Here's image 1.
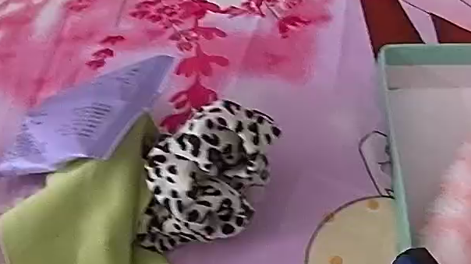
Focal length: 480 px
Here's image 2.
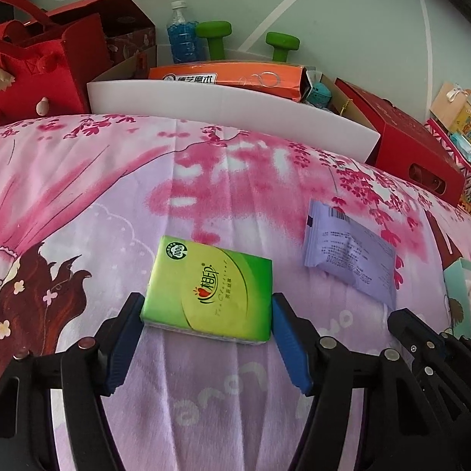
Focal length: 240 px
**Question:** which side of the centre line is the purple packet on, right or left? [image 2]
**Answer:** Right

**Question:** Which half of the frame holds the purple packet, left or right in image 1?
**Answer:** Left

